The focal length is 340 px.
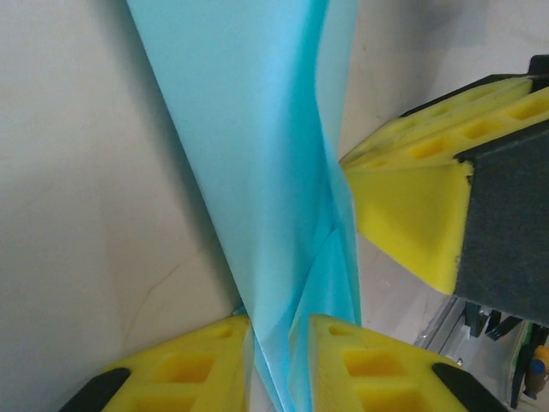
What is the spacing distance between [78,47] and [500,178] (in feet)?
0.272

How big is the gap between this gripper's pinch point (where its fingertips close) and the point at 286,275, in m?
0.016

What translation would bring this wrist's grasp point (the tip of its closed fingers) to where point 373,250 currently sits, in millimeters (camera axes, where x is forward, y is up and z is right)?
(45, 16, 39)

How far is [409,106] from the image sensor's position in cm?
13.4

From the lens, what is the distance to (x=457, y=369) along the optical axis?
62mm

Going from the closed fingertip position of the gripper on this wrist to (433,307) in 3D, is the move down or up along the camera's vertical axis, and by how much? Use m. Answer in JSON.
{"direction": "down", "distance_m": 0.030}

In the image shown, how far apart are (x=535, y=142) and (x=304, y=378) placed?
0.090m

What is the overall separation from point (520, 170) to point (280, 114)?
5.3 cm

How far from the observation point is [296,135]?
0.085 meters

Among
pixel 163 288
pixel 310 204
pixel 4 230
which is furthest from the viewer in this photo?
pixel 310 204

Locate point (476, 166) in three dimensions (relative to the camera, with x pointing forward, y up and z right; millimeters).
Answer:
(70, 8, 42)

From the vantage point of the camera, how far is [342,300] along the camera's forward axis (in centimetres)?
10.5

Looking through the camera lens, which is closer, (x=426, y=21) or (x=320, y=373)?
(x=320, y=373)

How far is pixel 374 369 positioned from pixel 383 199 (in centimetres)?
4.0

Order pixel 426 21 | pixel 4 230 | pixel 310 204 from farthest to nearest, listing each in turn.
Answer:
pixel 426 21 > pixel 310 204 > pixel 4 230

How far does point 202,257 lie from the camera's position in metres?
0.079

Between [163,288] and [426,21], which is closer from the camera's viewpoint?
[163,288]

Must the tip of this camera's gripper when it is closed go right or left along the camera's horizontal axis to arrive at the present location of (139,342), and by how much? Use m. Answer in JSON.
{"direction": "left", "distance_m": 0.031}

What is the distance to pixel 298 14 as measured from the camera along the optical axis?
0.251 ft

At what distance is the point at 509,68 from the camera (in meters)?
0.219

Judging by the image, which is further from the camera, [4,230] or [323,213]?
[323,213]

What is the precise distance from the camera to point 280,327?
0.097 m

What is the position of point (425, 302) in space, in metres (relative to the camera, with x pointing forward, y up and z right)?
(0.198, -0.057, 0.089)

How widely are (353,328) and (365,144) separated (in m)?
0.060

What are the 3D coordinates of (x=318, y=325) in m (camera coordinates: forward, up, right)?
(0.081, -0.029, 0.011)

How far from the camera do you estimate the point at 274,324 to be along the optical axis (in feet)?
0.311
